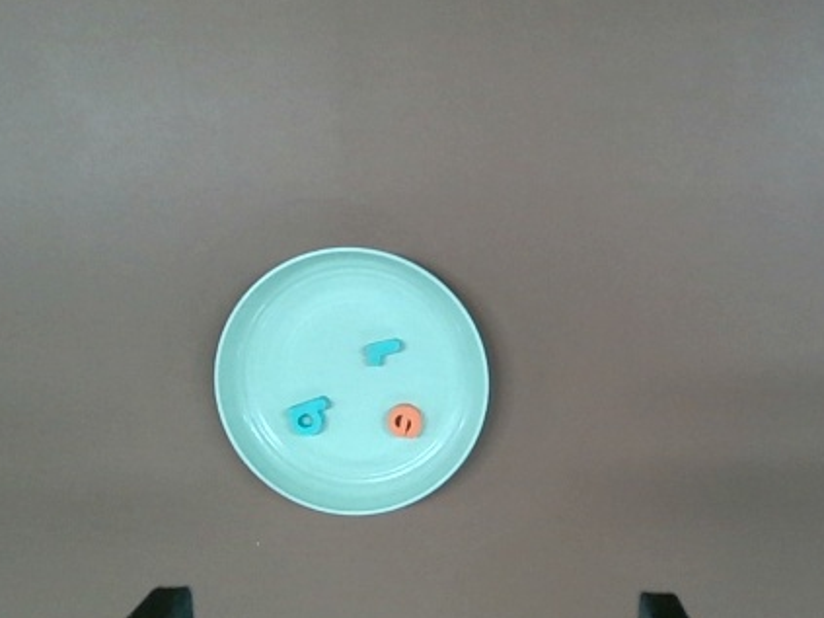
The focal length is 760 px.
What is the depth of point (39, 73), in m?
0.54
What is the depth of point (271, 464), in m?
0.57
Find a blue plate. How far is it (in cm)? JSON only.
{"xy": [347, 332], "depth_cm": 56.1}
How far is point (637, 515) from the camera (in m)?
0.59
